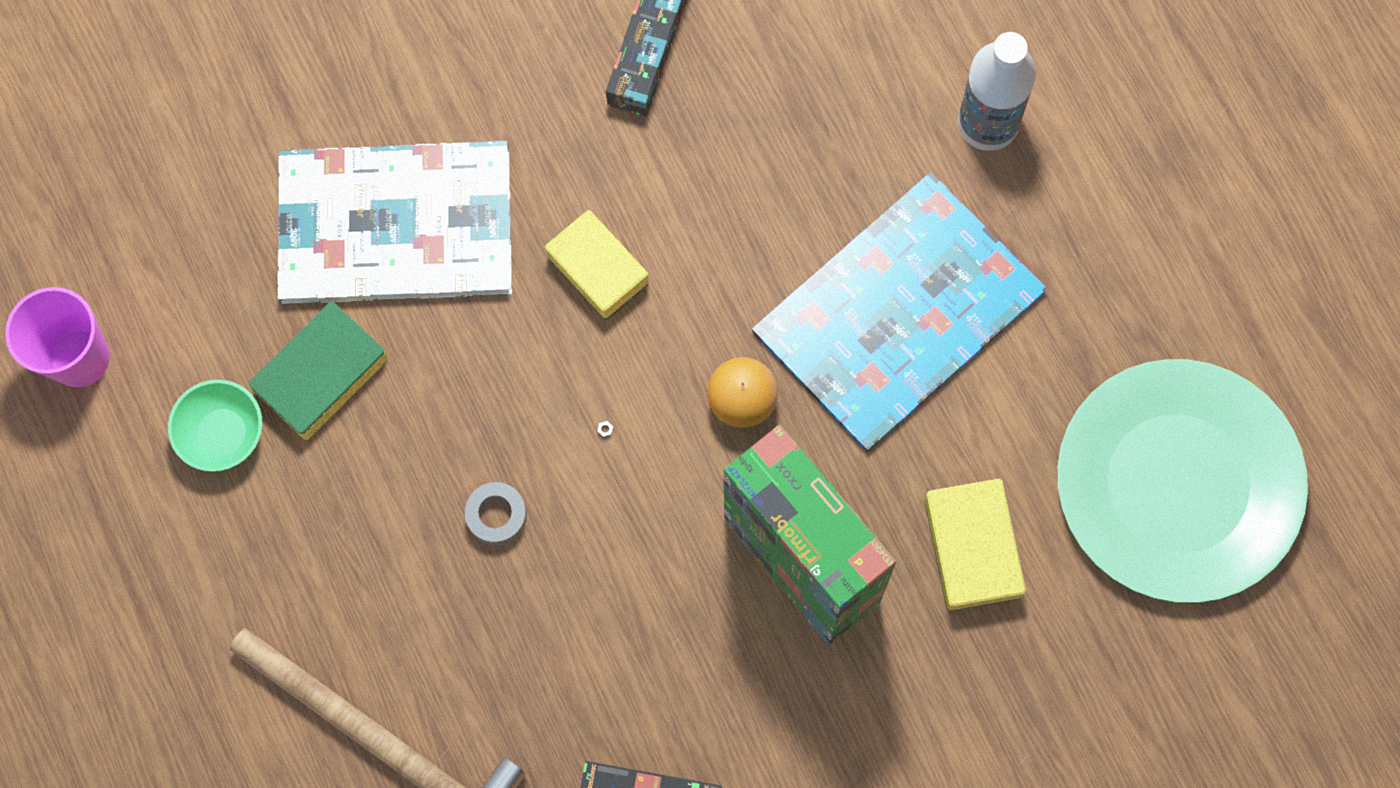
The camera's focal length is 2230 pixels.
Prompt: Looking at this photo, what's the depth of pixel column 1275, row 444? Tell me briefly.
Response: Depth: 7.0 ft.

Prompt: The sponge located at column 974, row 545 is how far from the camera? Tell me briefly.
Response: Maybe 6.9 ft.

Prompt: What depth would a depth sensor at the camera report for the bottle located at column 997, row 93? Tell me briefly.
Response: Estimated at 6.9 ft.

